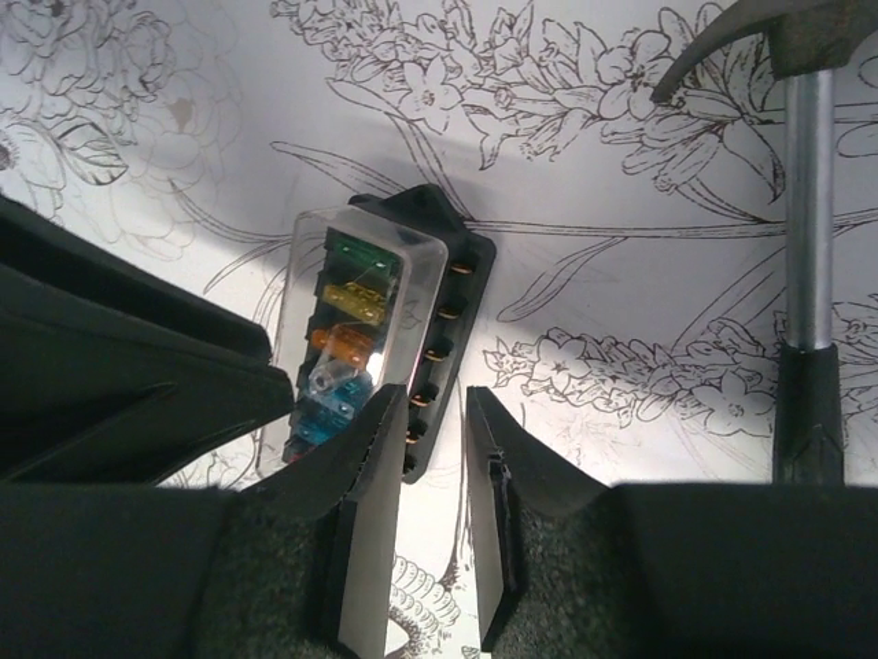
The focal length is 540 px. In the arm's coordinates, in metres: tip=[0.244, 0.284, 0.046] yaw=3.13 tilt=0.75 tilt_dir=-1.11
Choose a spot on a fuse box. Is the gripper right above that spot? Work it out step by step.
Fuse box: at (388, 273)
Going straight down, the gripper lands at: (473, 361)
Gap right in the image ~ -0.010 m
Gap up in the image ~ 0.033 m
Image right, in the arm's axes = (cos(yaw), sin(yaw)) = (cos(3.13), sin(3.13)) = (-1.000, 0.012)
Image up, in the arm's axes = (-sin(yaw), cos(yaw)) = (-0.012, -1.000)
Move = gap right * image right + gap up * image up = -0.010 * (-1.000, 0.012) + 0.033 * (-0.012, -1.000) = (0.010, -0.033) m
New position = tip + move = (0.244, 0.284) + (0.010, -0.033) = (0.254, 0.251) m
Length of the move = sqrt(0.010**2 + (-0.033)**2) = 0.034 m
Lined up (within 0.02 m)? 0.034 >= 0.02, so no
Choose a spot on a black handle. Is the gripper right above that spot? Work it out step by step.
Black handle: at (810, 452)
Going straight down, the gripper lands at: (473, 361)
Gap right in the image ~ 0.098 m
Gap up in the image ~ -0.011 m
Image right, in the arm's axes = (cos(yaw), sin(yaw)) = (cos(3.13), sin(3.13)) = (-1.000, 0.012)
Image up, in the arm's axes = (-sin(yaw), cos(yaw)) = (-0.012, -1.000)
Move = gap right * image right + gap up * image up = 0.098 * (-1.000, 0.012) + (-0.011) * (-0.012, -1.000) = (-0.098, 0.012) m
New position = tip + move = (0.244, 0.284) + (-0.098, 0.012) = (0.146, 0.296) m
Length of the move = sqrt((-0.098)**2 + 0.012**2) = 0.099 m
Lined up (within 0.02 m)? 0.099 >= 0.02, so no
